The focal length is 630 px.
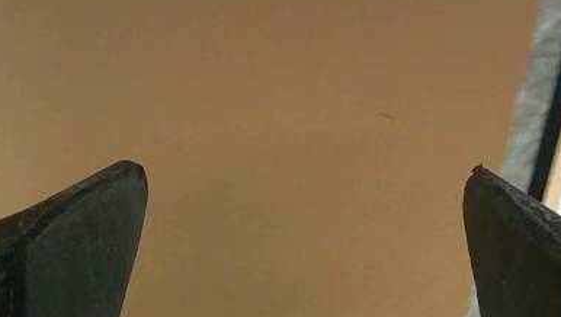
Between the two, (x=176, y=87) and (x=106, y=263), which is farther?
(x=176, y=87)

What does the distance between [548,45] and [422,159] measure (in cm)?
12.3

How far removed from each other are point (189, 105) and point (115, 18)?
6.3cm

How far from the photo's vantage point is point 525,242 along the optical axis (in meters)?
0.10

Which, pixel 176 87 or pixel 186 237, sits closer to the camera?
pixel 176 87

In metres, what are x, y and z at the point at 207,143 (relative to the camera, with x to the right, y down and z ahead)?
(-0.042, -0.010, 0.371)

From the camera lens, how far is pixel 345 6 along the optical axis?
0.37 m

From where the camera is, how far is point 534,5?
41.0 centimetres

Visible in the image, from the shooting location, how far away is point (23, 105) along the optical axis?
33.3 cm

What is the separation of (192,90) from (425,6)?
0.507 feet

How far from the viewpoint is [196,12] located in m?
0.34

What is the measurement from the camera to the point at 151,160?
365 mm

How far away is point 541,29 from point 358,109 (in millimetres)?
147

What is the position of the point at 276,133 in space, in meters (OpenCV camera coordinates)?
(-0.001, -0.016, 0.383)

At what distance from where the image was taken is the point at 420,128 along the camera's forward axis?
1.359 ft

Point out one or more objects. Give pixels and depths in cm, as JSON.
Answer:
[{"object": "brown board", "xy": [148, 83], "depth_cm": 35.0}]

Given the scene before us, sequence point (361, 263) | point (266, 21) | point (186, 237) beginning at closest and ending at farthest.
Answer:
point (266, 21)
point (186, 237)
point (361, 263)

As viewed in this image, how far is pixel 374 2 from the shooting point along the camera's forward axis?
374 millimetres
